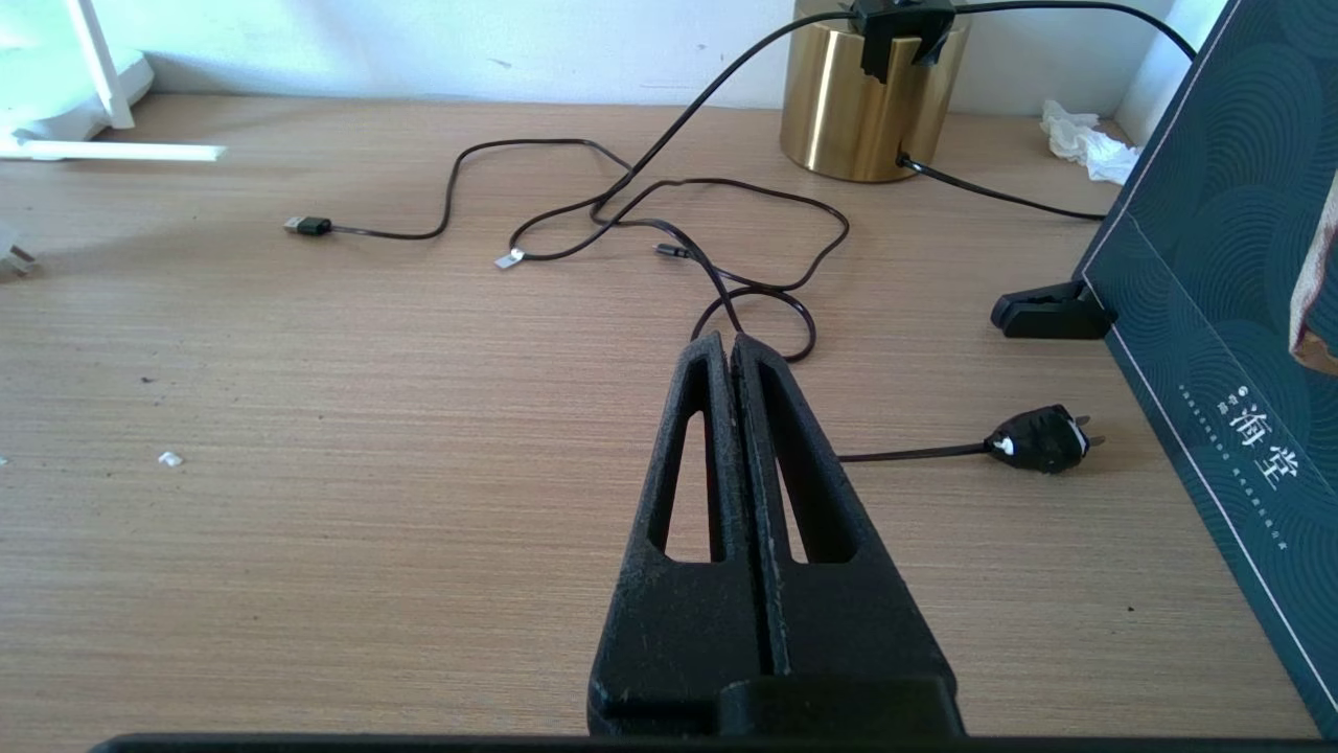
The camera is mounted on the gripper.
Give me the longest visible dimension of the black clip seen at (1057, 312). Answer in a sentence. The physical length of the black clip seen at (1057, 312) comes to roughly 2.8in.
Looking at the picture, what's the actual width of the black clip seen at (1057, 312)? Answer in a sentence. The black clip seen at (1057, 312) is approximately 1.3in in width.
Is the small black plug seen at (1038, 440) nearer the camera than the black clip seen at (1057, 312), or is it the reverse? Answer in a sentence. From the camera's viewpoint, the closer of the small black plug seen at (1038, 440) and the black clip seen at (1057, 312) is the small black plug.
